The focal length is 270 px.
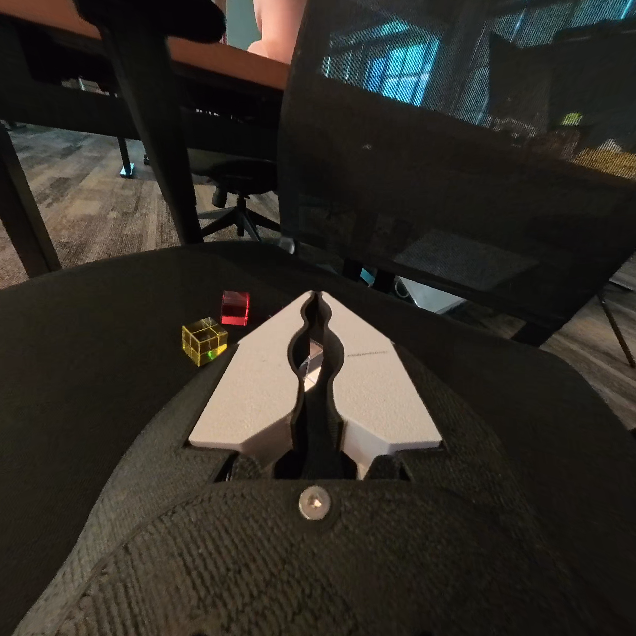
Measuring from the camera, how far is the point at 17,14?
0.931 ft

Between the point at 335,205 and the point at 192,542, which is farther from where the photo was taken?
the point at 335,205

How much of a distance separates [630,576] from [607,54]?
42.2 centimetres

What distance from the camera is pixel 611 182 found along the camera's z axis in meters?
0.278

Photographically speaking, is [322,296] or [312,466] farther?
[312,466]

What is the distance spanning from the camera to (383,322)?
1.066 ft

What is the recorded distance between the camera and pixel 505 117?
299mm

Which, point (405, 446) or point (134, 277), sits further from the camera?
point (134, 277)

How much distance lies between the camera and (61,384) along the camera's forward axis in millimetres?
175

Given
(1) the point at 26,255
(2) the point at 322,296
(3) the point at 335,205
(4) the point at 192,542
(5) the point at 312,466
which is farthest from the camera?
(1) the point at 26,255

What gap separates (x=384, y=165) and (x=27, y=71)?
46.8cm

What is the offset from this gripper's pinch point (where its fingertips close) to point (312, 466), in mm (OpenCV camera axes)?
(-3, 104, 10)

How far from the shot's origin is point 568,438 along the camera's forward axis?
20.6 cm

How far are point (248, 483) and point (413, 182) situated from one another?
39.7 centimetres

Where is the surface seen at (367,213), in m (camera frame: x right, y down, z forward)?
(0.075, -0.158, 0.404)

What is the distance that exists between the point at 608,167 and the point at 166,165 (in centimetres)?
47.2

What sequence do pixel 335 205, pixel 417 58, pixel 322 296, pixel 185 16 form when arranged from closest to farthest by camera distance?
pixel 322 296 < pixel 185 16 < pixel 417 58 < pixel 335 205

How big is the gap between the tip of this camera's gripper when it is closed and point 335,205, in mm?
315

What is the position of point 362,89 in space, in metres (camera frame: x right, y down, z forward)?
(0.058, -0.295, 0.345)

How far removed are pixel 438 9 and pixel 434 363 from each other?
0.393 m

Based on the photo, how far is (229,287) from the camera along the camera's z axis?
0.305 meters

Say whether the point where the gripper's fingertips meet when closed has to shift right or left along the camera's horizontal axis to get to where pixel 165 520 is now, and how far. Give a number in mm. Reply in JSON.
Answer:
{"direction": "left", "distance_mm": 27}

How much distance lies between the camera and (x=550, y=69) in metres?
0.276

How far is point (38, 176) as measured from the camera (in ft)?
6.371

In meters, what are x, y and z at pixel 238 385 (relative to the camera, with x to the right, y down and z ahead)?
(-0.024, 0.020, 0.080)

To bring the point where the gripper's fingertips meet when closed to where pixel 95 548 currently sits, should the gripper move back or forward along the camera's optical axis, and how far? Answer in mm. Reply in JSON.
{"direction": "back", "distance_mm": 106}

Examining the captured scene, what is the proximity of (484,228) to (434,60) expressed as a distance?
7.97 inches
